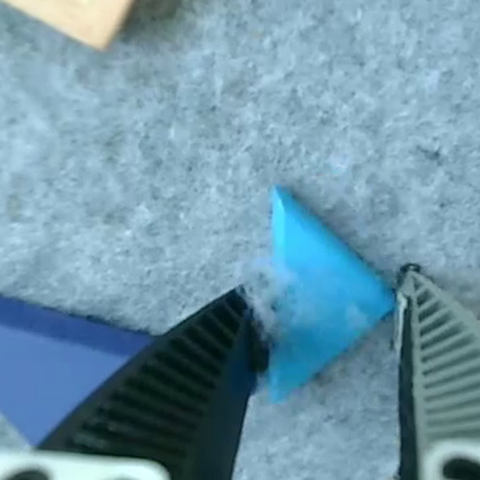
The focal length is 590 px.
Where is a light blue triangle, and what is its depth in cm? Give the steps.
Location: (310, 273)
Edge pixels: (277, 293), (393, 294)
Span in the image = √((393 − 277)² + (294 − 293)²) = 116 px
Actual span ≈ 2.3 cm
Depth = focal length × actual span / span in the image = 590 × 2.3 / 116 = 11.7 cm
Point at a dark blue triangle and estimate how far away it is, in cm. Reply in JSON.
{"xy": [17, 345], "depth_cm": 10.9}
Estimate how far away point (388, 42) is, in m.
0.098
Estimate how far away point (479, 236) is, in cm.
11.7
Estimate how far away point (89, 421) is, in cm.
8.4
